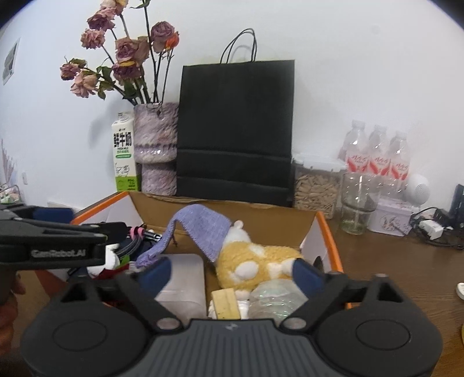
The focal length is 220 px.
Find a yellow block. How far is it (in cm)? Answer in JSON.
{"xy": [224, 301], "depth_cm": 18.0}
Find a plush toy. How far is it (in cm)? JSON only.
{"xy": [244, 263], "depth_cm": 21.0}
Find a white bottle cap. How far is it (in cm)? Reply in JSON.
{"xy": [356, 123], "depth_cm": 40.6}
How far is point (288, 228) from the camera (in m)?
0.32
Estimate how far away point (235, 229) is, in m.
0.29
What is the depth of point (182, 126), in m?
0.45
